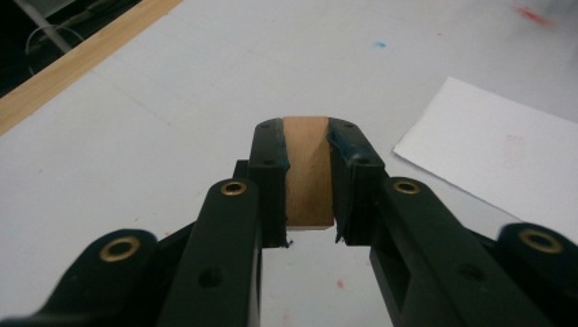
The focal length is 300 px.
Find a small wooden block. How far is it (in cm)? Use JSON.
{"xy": [308, 169], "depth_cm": 10.2}
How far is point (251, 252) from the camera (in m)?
0.057
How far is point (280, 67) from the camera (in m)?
0.305
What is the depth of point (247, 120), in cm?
27.6
